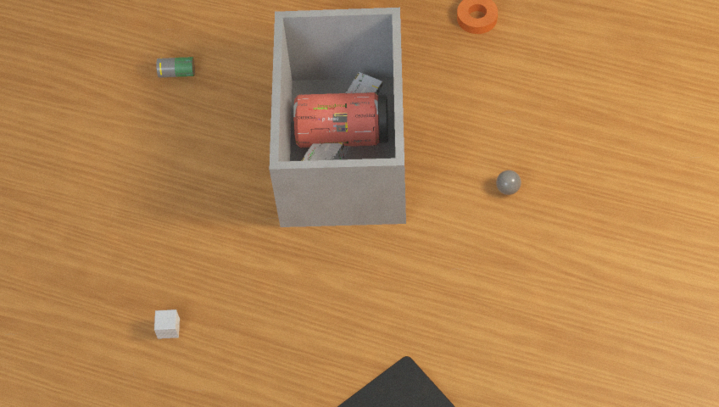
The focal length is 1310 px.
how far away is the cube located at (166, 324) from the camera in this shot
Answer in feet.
The image puts the cube located at (166, 324) at a depth of 6.4 ft.
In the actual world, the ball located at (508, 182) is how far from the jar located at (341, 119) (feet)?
A straight line from the ball located at (508, 182) to the jar located at (341, 119) would be 0.9 ft long.
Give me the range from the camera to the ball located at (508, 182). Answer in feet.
In this image, the depth of the ball located at (508, 182) is roughly 6.8 ft.
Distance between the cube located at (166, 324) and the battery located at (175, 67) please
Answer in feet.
The battery located at (175, 67) lies at a distance from the cube located at (166, 324) of about 1.6 ft.
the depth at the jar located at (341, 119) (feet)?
By my estimate, the jar located at (341, 119) is 6.8 ft from the camera.
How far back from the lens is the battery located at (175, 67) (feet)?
In this image, the depth of the battery located at (175, 67) is roughly 7.3 ft.
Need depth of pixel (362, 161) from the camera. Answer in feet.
Seen from the camera, pixel (362, 161) lies at a depth of 6.3 ft.
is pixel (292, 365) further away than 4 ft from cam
Yes.
